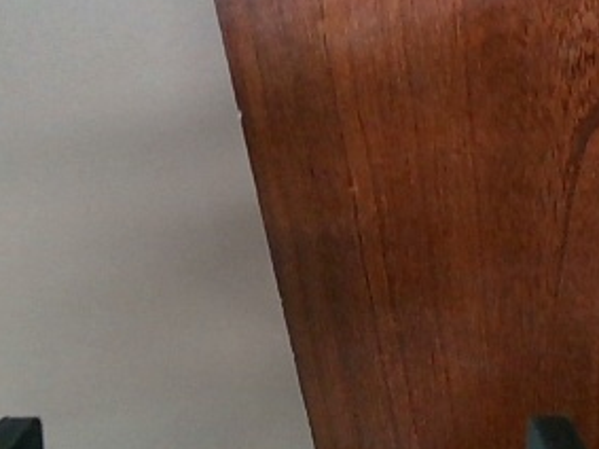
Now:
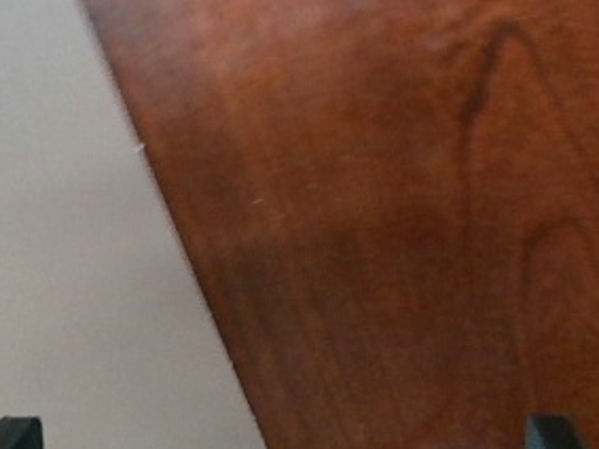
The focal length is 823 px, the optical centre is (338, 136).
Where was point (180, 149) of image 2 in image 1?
[281, 123]
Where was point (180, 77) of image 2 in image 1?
[295, 47]
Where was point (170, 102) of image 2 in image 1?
[279, 72]
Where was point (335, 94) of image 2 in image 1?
[453, 89]
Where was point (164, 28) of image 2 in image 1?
out of view
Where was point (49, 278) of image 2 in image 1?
[75, 231]
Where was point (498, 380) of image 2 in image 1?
[563, 407]
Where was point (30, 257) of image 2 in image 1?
[59, 207]
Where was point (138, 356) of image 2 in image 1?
[154, 324]
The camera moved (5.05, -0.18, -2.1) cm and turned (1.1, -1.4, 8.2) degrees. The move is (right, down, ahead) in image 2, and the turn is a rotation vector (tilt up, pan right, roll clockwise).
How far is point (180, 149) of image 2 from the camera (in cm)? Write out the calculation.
Match in image 1: (281, 123)
Lens distortion: small
Corrected for the turn = (281, 123) rotated by (-1.1, 1.4, -8.2) degrees = (301, 146)
Disparity in x = 301 - 180 = 121 px
Pixels from centre = 301 - 338 = -37 px
Depth = (focal length * move right - pixels from centre * move ahead) / disparity = (823 * 5.05 - (-37) * (-2.1)) / 121 = (4156.15 - 77.7) / 121 = 4078.45 / 121 = 33.7 cm
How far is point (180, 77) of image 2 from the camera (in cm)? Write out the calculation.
Match in image 1: (295, 47)
Lens distortion: small
Corrected for the turn = (295, 47) rotated by (-1.1, 1.4, -8.2) degrees = (304, 69)
Disparity in x = 304 - 180 = 124 px
Pixels from centre = 304 - 338 = -34 px
Depth = (focal length * move right - pixels from centre * move ahead) / disparity = (823 * 5.05 - (-34) * (-2.1)) / 124 = (4156.15 - 71.4) / 124 = 4084.75 / 124 = 32.9 cm
